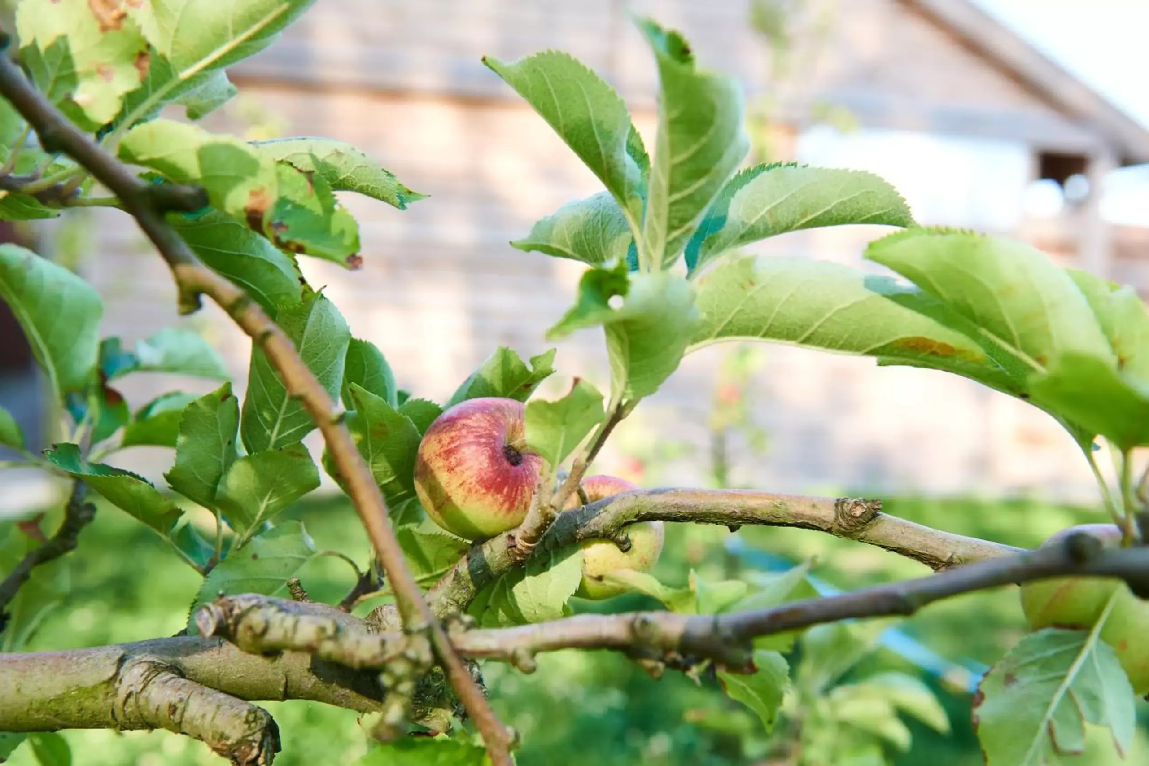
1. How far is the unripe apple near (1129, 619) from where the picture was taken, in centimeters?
Roughly 40.9 cm
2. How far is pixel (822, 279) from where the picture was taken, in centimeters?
Roughly 43.2 cm
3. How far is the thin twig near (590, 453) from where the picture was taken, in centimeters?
Roughly 44.5 cm
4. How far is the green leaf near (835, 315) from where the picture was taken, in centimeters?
Roughly 43.6 cm
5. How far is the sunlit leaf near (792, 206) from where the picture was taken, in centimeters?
Roughly 45.5 cm
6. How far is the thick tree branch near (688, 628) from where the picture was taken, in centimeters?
Roughly 36.9 cm
